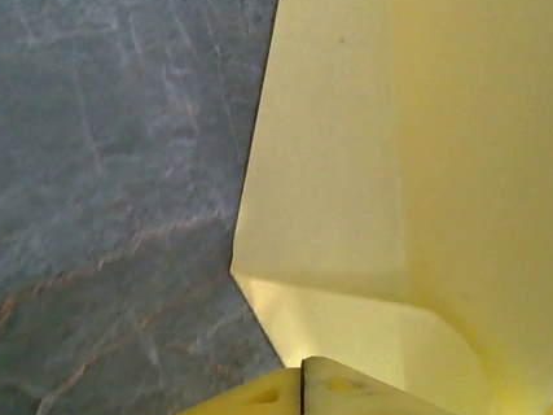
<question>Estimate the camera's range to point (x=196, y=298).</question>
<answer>~9.2 cm</answer>
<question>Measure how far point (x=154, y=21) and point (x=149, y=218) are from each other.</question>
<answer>~3.1 cm</answer>
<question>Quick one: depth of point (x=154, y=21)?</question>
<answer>~8.1 cm</answer>
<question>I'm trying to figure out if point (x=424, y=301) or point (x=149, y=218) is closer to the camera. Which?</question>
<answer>point (x=149, y=218)</answer>
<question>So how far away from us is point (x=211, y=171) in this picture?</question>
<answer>~9.1 cm</answer>
